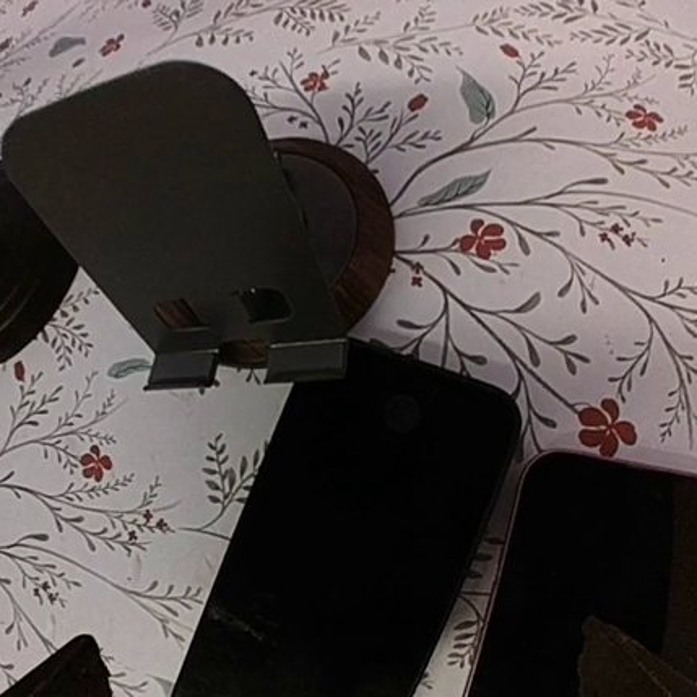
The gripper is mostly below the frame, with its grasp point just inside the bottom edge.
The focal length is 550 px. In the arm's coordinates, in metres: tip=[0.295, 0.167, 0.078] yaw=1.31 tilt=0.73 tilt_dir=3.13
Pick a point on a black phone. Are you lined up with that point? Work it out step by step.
Black phone: pixel (369, 507)
Going straight down, the gripper lands at: (389, 618)
Gap right in the picture ≈ -0.005 m
Gap up in the picture ≈ 0.034 m
Picture right, in the arm's axes = (cos(yaw), sin(yaw)) = (cos(1.31), sin(1.31)) = (0.258, 0.966)
Picture up, in the arm's axes = (-sin(yaw), cos(yaw)) = (-0.966, 0.258)
Move = gap right × picture right + gap up × picture up = -0.005 × (0.258, 0.966) + 0.034 × (-0.966, 0.258) = (-0.034, 0.004) m
New position = tip + move = (0.295, 0.167) + (-0.034, 0.004) = (0.261, 0.171) m
Distance to move = √((-0.034)² + 0.004²) = 0.034 m
Lined up (within 0.02 m)? 0.034 ≥ 0.02, so no
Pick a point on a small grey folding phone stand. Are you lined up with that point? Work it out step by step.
Small grey folding phone stand: pixel (242, 251)
Going straight down, the gripper lands at: (389, 618)
Gap right in the picture ≈ -0.028 m
Gap up in the picture ≈ 0.097 m
Picture right, in the arm's axes = (cos(yaw), sin(yaw)) = (cos(1.31), sin(1.31)) = (0.258, 0.966)
Picture up, in the arm's axes = (-sin(yaw), cos(yaw)) = (-0.966, 0.258)
Move = gap right × picture right + gap up × picture up = -0.028 × (0.258, 0.966) + 0.097 × (-0.966, 0.258) = (-0.101, -0.002) m
New position = tip + move = (0.295, 0.167) + (-0.101, -0.002) = (0.194, 0.165) m
Distance to move = √((-0.101)² + (-0.002)²) = 0.101 m
Lined up (within 0.02 m)? 0.101 ≥ 0.02, so no
